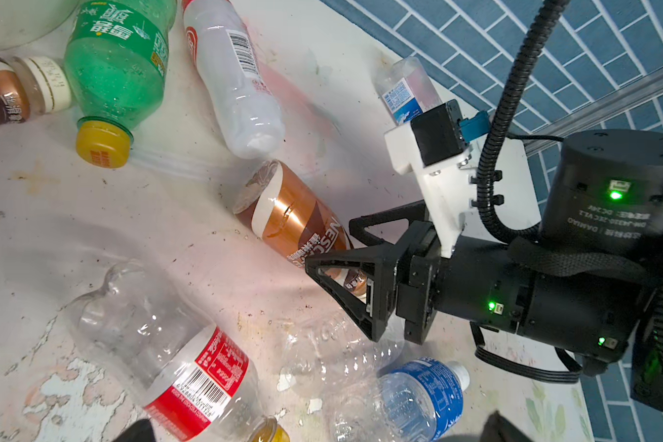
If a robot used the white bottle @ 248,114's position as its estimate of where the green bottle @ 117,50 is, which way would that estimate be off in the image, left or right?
right
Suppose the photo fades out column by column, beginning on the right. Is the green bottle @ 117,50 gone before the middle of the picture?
no
